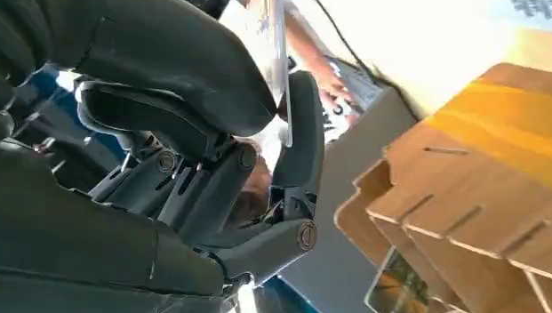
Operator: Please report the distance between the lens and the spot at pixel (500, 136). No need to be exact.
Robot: 8 inches
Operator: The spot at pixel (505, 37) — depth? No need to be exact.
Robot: 8 inches
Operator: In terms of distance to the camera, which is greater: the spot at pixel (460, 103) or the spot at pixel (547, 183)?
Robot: the spot at pixel (460, 103)
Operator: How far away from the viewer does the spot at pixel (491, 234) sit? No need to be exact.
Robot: 7 inches
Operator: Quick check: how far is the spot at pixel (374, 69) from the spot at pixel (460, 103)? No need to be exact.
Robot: 10 inches
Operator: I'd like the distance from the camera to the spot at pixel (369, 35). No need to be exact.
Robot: 16 inches
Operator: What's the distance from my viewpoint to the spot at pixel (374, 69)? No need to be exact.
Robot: 19 inches
